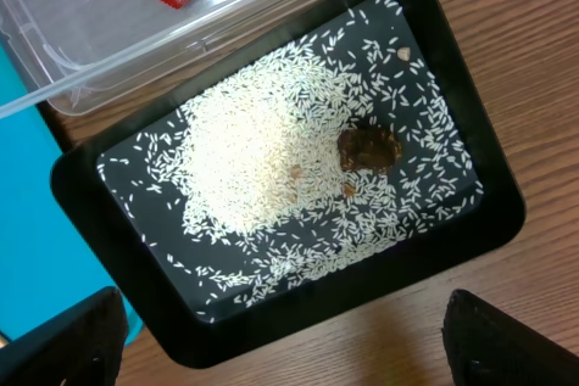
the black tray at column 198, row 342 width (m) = 0.27
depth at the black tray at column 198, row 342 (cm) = 32
